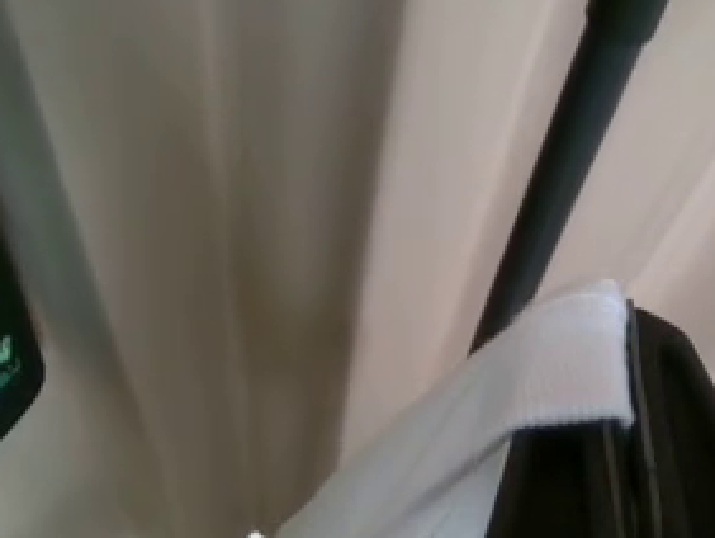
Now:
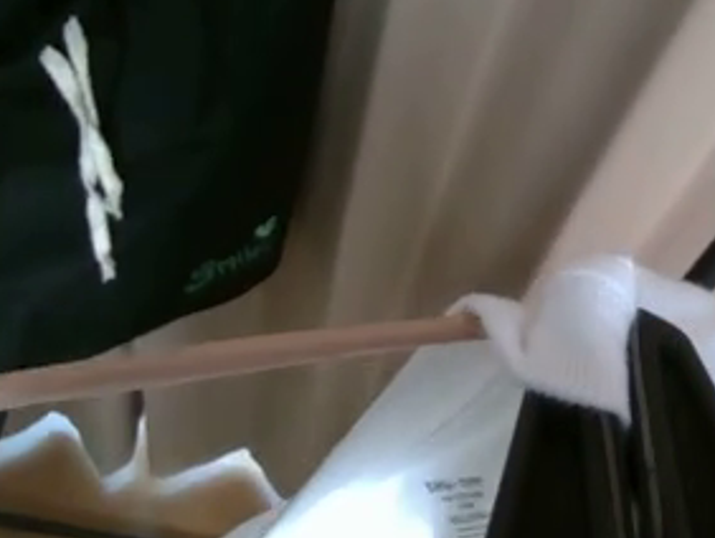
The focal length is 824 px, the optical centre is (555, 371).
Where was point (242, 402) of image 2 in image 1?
[109, 513]
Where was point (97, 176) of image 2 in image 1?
out of view
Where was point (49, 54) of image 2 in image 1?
out of view
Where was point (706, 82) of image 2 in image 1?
[467, 81]
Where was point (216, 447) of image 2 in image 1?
out of view
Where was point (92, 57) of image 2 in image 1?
out of view
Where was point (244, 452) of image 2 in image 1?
out of view
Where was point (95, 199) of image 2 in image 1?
out of view
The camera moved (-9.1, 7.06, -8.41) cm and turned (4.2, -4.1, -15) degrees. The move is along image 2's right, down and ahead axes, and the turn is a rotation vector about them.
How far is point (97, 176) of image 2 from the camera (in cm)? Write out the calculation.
Same point in image 1: out of view, so can't triangulate
Depth ~ 47.9 cm
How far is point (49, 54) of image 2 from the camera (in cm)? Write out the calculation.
Same point in image 1: out of view, so can't triangulate
Depth ~ 40.2 cm
